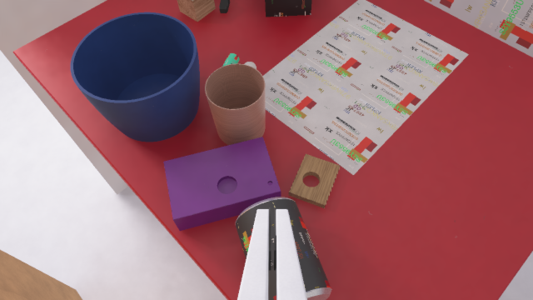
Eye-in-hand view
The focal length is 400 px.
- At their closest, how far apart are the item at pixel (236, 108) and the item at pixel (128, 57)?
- 1.9 cm
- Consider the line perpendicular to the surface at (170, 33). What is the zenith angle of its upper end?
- 84°
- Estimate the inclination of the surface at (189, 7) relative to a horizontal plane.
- 90°
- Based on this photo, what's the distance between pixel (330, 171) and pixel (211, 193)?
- 15.6 cm
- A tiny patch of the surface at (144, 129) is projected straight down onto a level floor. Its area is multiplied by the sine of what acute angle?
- 10°
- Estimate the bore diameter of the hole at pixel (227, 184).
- 2.5 cm
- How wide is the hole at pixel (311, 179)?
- 2.3 cm
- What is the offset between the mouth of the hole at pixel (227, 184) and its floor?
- 0.7 cm
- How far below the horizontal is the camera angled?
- 58°
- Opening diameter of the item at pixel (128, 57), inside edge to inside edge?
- 15.2 cm
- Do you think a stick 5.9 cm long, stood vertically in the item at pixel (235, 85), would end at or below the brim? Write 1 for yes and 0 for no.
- 1
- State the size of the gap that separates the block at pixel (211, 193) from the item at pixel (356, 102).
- 5.3 cm
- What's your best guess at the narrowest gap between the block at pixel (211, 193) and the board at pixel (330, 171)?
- 1.3 cm
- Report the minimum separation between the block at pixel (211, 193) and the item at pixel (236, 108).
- 1.3 cm
